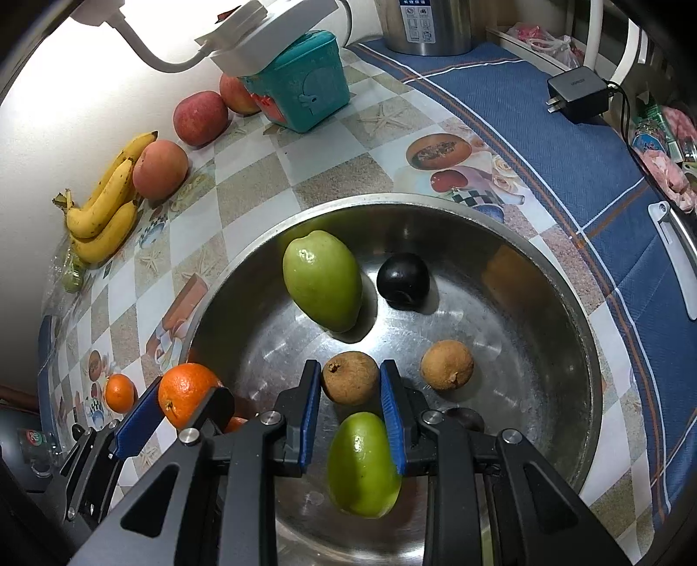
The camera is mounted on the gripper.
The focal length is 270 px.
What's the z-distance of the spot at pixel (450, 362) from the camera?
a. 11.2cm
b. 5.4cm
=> a
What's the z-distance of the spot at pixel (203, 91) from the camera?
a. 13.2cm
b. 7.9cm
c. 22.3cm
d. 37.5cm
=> c
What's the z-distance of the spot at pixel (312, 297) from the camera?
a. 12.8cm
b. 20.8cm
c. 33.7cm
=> a
